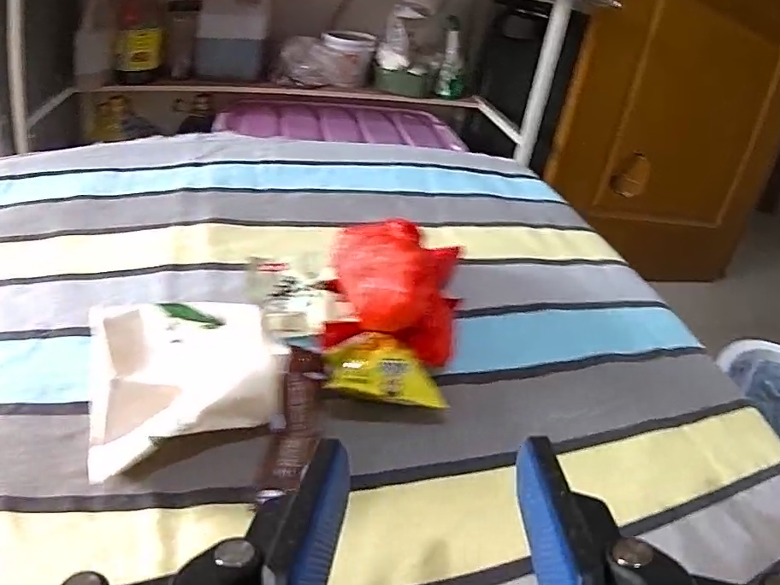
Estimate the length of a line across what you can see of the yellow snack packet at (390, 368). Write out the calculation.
Physical size ≈ 4.7 cm
Endpoints: (326, 358), (429, 375)
Size in pixels = sqrt((429 - 326)^2 + (375 - 358)^2) = 104 px
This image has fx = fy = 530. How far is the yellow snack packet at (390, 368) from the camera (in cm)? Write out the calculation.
Depth = focal length * physical size / size in pixels = 530 * 4.7 / 104 = 24.0 cm
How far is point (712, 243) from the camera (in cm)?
148.4
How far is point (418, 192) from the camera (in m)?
0.433
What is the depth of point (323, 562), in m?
0.090
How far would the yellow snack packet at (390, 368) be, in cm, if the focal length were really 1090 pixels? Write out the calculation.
Depth = focal length * physical size / size in pixels = 1090 * 4.7 / 104 = 49.3 cm
